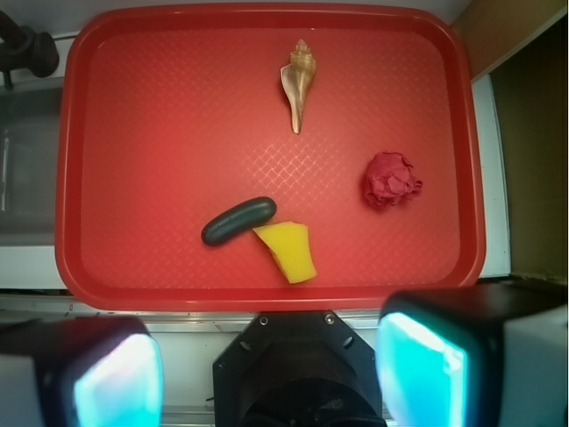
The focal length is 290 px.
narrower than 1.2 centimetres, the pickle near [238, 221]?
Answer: no
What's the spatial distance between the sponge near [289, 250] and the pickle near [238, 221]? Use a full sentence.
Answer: As the crow flies, the sponge near [289, 250] to the pickle near [238, 221] is 5.0 centimetres.
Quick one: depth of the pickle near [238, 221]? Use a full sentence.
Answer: Seen from the camera, the pickle near [238, 221] lies at a depth of 25.5 centimetres.
